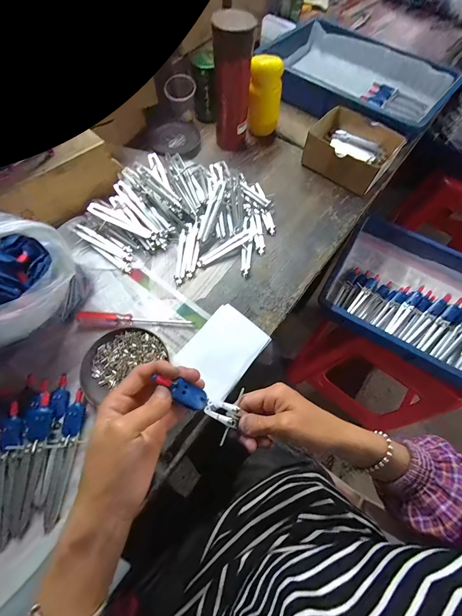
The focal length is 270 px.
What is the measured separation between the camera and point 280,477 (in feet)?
1.351

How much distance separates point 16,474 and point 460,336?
759 mm

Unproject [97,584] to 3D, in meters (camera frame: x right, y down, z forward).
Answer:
(-0.100, 0.208, 0.210)

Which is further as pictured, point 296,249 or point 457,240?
point 457,240

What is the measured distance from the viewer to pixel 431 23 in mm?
831

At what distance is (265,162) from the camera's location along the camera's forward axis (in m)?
0.588

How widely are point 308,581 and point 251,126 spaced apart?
0.733 meters

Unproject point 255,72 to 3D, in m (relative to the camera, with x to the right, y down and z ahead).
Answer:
(0.047, -0.449, 0.507)

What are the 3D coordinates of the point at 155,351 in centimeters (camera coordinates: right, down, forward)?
(-10.9, 6.2, 39.7)

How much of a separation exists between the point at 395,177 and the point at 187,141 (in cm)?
81.6

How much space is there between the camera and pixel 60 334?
0.421 metres

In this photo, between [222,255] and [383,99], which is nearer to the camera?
[222,255]

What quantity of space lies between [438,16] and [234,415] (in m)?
1.315

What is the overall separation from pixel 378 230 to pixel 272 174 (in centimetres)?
29.0

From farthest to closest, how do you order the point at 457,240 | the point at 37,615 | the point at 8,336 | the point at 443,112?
1. the point at 457,240
2. the point at 443,112
3. the point at 8,336
4. the point at 37,615

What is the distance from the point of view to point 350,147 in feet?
1.846

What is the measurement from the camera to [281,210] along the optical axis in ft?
1.748

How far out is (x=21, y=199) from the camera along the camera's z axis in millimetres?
429

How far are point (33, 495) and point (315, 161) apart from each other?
69.4 cm

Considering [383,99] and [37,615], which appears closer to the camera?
[37,615]

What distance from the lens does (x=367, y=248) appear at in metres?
0.672

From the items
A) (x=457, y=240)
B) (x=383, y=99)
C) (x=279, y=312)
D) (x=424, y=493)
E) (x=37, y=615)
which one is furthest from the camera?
(x=457, y=240)

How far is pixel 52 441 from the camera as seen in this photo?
348 mm
